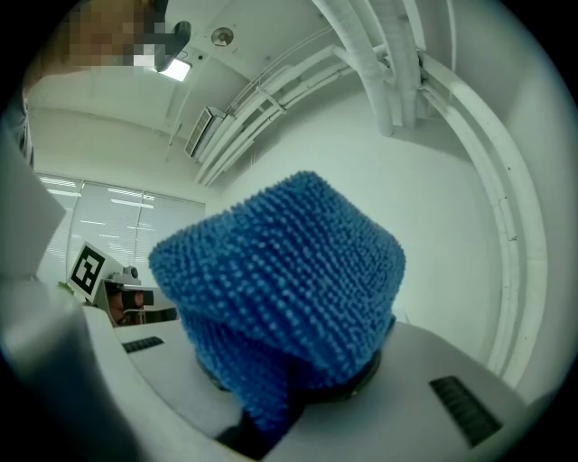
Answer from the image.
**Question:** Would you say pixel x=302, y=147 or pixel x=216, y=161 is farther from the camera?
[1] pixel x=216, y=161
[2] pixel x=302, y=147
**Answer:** 1

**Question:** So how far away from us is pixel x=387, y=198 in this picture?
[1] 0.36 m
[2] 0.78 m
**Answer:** 2

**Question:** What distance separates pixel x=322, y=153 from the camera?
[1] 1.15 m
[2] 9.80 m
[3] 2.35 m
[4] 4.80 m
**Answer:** 1

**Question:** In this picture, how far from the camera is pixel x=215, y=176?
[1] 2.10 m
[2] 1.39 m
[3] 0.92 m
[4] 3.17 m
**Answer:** 1

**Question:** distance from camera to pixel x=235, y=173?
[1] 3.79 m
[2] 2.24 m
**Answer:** 2

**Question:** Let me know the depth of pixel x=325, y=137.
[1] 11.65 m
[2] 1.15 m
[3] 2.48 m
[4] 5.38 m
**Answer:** 2

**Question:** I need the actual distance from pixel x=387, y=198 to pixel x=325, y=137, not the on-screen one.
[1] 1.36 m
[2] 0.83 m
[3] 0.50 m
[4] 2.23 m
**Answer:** 2

